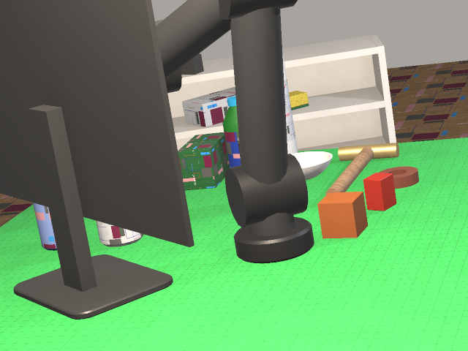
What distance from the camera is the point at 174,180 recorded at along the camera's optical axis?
60.41 inches

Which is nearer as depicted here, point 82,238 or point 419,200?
point 82,238

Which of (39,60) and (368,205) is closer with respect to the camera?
(39,60)

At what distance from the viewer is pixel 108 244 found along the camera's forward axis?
6.562 ft

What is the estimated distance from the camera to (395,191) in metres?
2.055

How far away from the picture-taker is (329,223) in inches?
73.23

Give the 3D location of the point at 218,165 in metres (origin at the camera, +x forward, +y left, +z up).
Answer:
(2.284, 0.029, 0.018)

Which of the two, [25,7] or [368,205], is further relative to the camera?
[368,205]

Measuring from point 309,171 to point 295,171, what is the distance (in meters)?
0.385

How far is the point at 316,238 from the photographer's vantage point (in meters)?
1.880

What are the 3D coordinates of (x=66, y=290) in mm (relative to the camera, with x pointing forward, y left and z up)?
(1796, 245, -169)

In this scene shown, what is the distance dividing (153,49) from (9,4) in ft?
1.229

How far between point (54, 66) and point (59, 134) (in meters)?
0.096

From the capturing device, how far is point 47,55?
67.68 inches

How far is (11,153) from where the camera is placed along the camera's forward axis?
191.2cm

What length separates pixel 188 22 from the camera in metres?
1.715

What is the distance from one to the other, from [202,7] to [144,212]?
0.980ft
